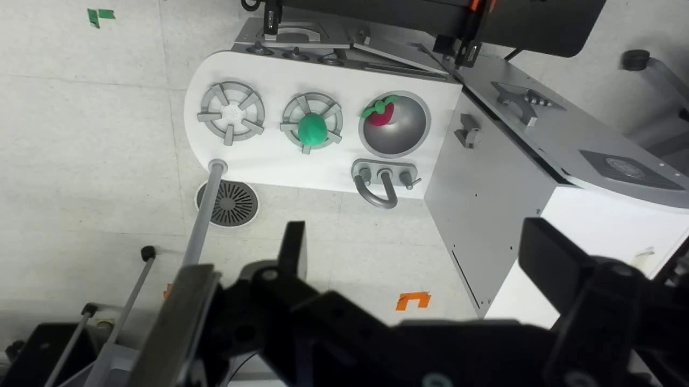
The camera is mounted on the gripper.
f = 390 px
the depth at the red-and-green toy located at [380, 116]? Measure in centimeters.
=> 88 centimeters, roughly.
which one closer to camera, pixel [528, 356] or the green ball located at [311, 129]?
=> Closer: pixel [528, 356]
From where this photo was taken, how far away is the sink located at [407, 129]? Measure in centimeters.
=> It's roughly 91 centimeters from the lens.
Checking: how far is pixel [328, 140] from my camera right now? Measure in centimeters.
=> 90 centimeters, roughly.
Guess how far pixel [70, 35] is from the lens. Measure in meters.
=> That's 1.17 meters.
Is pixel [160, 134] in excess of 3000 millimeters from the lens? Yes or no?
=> No
